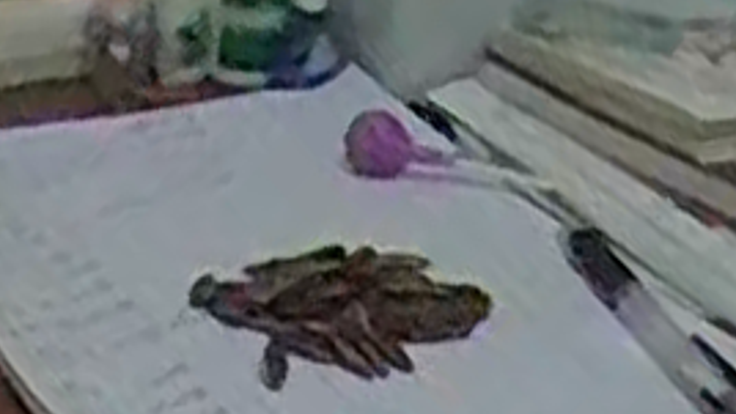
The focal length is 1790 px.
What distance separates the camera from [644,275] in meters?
0.588

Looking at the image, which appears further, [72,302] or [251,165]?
[251,165]

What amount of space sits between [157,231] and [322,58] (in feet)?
0.557

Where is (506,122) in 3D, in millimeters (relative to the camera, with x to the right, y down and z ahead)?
(53, -32, 692)

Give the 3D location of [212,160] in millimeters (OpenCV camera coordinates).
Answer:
(-57, -17, 659)

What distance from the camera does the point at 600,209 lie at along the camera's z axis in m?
0.621

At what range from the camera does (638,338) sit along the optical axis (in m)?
0.554

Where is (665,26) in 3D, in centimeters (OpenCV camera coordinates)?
(11.8, -7.1, 72.0)

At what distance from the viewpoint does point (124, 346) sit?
528 mm

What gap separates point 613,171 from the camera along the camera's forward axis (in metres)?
0.636

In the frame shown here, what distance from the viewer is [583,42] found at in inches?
27.58

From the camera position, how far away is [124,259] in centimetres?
58.1

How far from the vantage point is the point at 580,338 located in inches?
21.98

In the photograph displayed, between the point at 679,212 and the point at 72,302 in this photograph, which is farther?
the point at 679,212

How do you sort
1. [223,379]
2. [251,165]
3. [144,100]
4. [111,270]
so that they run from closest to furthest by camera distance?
[223,379]
[111,270]
[251,165]
[144,100]

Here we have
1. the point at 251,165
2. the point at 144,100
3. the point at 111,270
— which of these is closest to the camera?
the point at 111,270

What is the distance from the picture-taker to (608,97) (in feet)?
2.180

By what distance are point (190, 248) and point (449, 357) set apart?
101 mm

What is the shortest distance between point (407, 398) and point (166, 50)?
0.276 metres

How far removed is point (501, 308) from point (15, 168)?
195 millimetres

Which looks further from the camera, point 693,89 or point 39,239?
point 693,89

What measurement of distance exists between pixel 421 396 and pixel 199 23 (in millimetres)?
274

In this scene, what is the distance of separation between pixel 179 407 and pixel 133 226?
0.390ft
